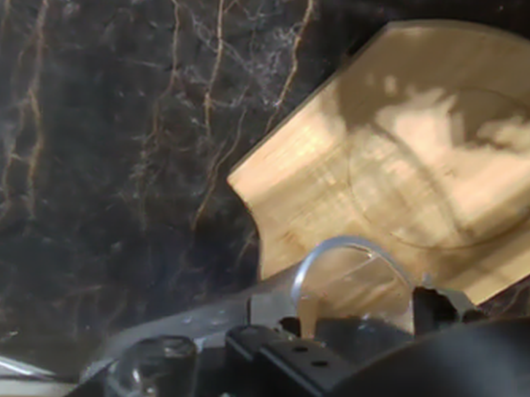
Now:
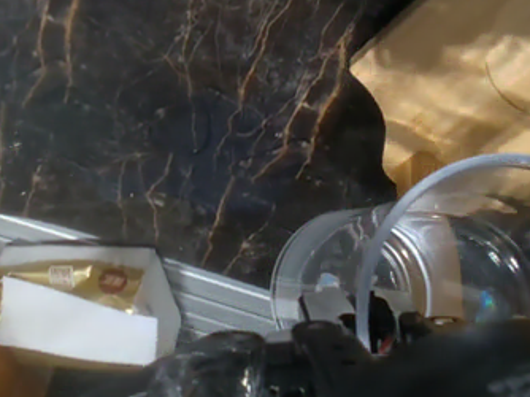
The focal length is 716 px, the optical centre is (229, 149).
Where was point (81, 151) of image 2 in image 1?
[40, 283]
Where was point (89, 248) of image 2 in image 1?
[42, 384]
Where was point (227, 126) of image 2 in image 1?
[181, 260]
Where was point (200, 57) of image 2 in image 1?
[154, 194]
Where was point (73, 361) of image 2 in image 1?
out of view
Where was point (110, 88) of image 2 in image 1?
[69, 221]
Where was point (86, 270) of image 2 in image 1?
out of view
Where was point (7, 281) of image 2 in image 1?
out of view
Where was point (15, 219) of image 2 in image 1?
out of view
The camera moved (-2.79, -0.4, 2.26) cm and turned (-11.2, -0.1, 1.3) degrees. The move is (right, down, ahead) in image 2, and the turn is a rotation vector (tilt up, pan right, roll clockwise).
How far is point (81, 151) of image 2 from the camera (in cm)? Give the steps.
In image 1: (40, 283)
Lens distortion: small
Corrected for the turn = (40, 283) rotated by (11.2, 0.1, -1.3) degrees = (46, 146)
Parallax in x = 46 - 81 = -35 px
Pixels from centre = 46 - 229 = -183 px
Depth = (focal length * move right - pixels from centre * move ahead) / parallax = (716 * (-2.79) - (-183) * 2.26) / (-35) = (-1997.64 - (-413.58)) / (-35) = -1584.06 / (-35) = 45.3 cm
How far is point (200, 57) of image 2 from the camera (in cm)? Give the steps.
In image 1: (154, 194)
Lens distortion: small
Corrected for the turn = (154, 194) rotated by (11.2, 0.1, -1.3) degrees = (154, 55)
Parallax in x = 154 - 200 = -46 px
Pixels from centre = 154 - 229 = -75 px
Depth = (focal length * move right - pixels from centre * move ahead) / parallax = (716 * (-2.79) - (-75) * 2.26) / (-46) = (-1997.64 - (-169.5)) / (-46) = -1828.14 / (-46) = 39.7 cm
